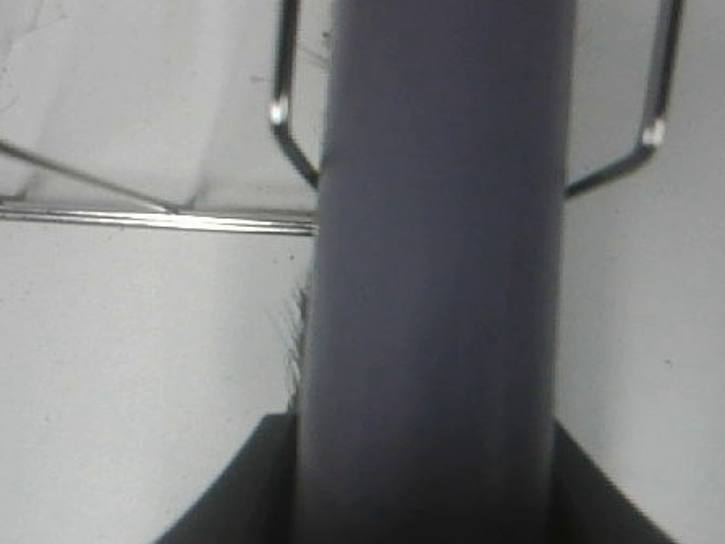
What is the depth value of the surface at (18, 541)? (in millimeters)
210 millimeters

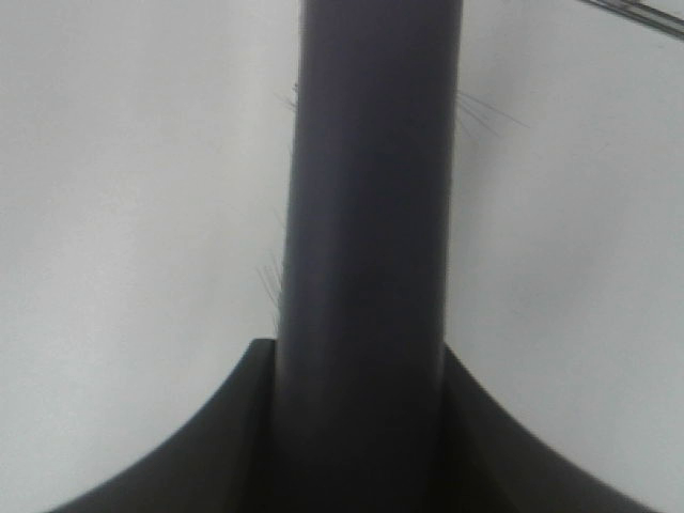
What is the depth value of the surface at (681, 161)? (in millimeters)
268 millimeters

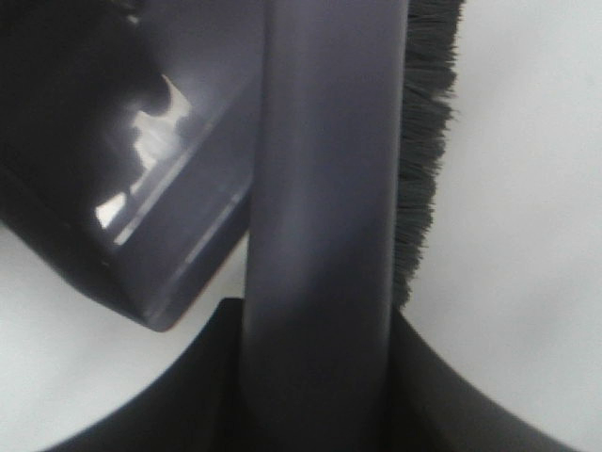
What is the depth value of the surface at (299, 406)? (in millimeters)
86 millimeters

